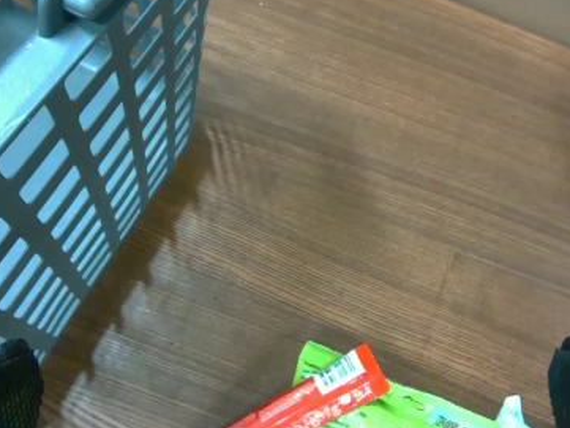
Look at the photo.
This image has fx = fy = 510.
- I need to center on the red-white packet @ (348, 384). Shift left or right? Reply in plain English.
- My answer: right.
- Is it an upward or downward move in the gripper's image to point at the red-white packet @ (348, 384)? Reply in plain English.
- Needs to go down.
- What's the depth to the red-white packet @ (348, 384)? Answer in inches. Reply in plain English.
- Maybe 13.3 inches.
